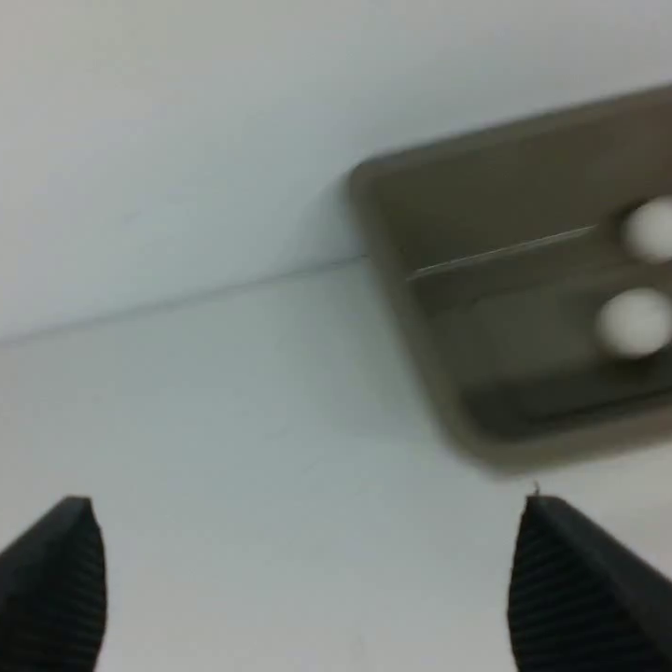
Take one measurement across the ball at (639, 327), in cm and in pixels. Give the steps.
Real size ≈ 4.0 cm
Edge pixels: (622, 293), (652, 353)
Apparent size = sqrt((652 - 622)^2 + (353 - 293)^2) = 67 px
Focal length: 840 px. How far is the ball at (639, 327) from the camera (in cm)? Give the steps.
Distance from the camera = focal length * real size / apparent size = 840 * 4.0 / 67 = 50.1 cm
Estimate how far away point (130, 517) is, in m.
0.511
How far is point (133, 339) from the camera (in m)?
0.592
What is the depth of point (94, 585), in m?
0.111
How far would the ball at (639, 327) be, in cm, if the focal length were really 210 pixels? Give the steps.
Distance from the camera = focal length * real size / apparent size = 210 * 4.0 / 67 = 12.5 cm
